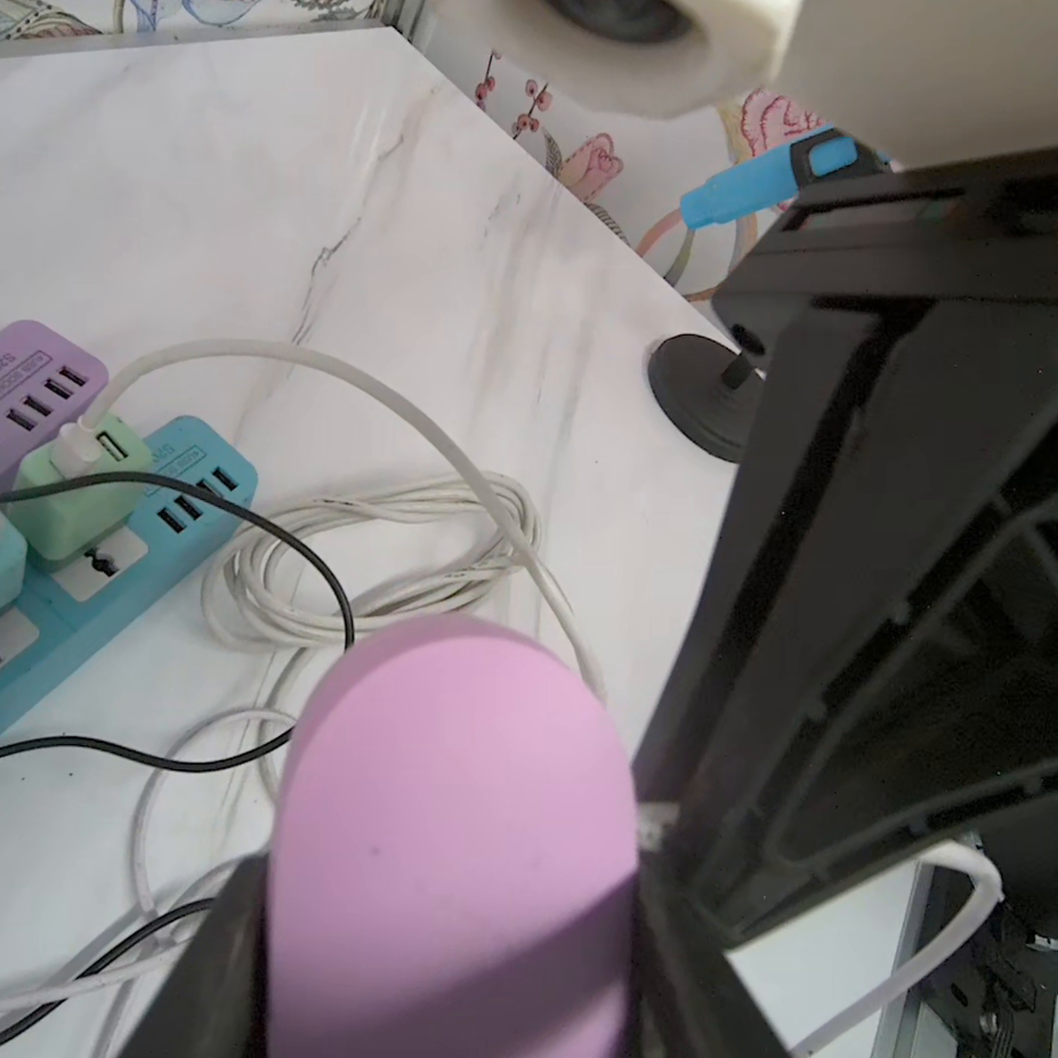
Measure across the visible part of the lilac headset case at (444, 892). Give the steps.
Real span ~ 3.8 cm
Endpoints: (269, 892), (632, 892)
Span in pixels = 632 - 269 = 363 px
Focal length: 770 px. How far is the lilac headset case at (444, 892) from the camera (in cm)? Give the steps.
Depth = focal length * real span / span in pixels = 770 * 3.8 / 363 = 8.1 cm
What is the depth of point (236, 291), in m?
0.459
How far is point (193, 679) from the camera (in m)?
0.317
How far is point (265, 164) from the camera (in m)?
0.539
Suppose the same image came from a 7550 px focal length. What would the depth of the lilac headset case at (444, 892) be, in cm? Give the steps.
Depth = focal length * real span / span in pixels = 7550 * 3.8 / 363 = 79.0 cm
